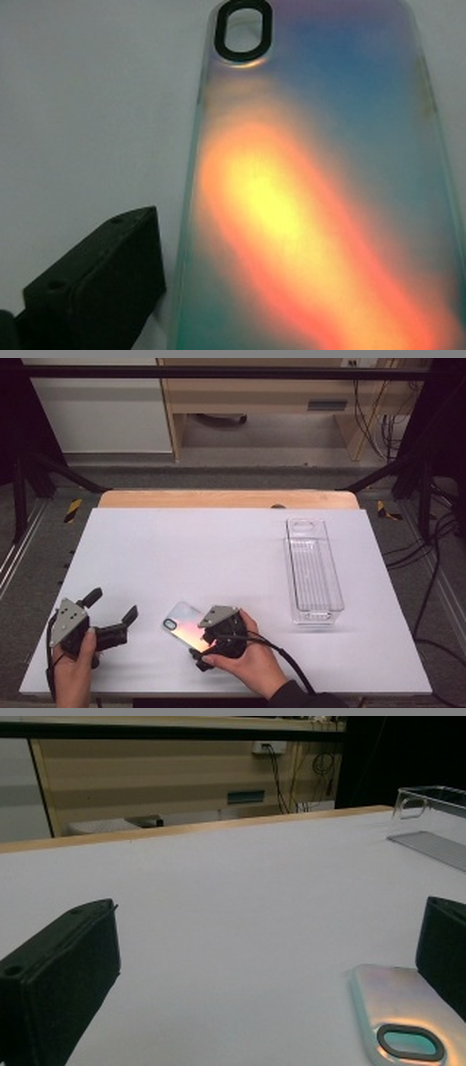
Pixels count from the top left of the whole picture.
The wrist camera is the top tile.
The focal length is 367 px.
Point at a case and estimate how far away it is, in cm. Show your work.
Pixel: (320, 219)
Edges: (185, 202), (455, 202)
Size in the image = 455 − 185 = 270 px
Actual size ≈ 7.0 cm
Distance from the camera = focal length × actual size ÷ size in the image = 367 × 7.0 ÷ 270 = 9.5 cm
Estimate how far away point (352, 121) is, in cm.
10.3
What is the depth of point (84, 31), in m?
0.140
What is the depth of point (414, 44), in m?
0.132
